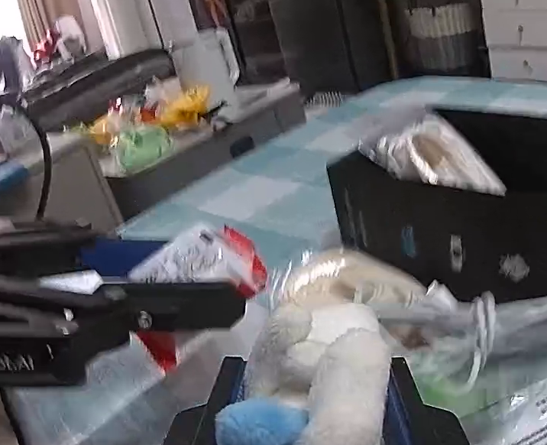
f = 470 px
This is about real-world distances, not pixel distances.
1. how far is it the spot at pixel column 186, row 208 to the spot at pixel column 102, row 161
75.9 centimetres
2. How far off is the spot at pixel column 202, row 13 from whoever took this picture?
305.1 centimetres
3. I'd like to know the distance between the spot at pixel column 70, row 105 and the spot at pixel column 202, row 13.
165.6 centimetres
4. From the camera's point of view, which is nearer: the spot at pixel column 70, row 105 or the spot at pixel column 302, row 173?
The spot at pixel column 302, row 173
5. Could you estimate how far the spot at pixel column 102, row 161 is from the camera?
111.9 centimetres
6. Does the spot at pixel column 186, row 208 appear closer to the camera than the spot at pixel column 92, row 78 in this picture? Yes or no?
Yes
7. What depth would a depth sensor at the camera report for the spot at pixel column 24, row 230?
20.0 centimetres
